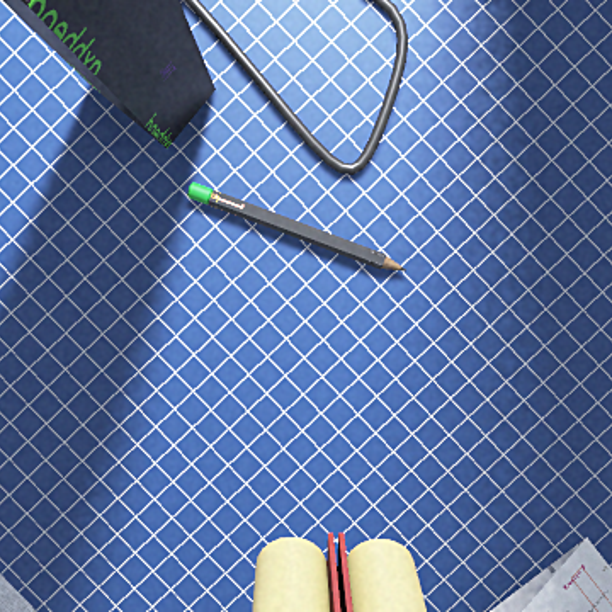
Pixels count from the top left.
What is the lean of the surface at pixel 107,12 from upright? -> 0°
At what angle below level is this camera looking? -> 88°
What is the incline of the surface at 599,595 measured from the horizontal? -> 21°
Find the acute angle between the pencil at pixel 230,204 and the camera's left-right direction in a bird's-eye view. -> 21°
